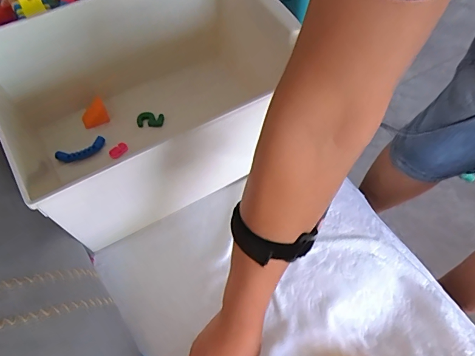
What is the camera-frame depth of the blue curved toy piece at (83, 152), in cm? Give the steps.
Edge pixels: (56, 159), (105, 141)
Actual size across the view: about 8.7 cm
Size in pixels = sqrt((105 - 56)^2 + (159 - 141)^2) = 52 px
Focal length: about 390 px
Depth = focal length * actual size / size in pixels = 390 * 8.7 / 52 = 65.2 cm
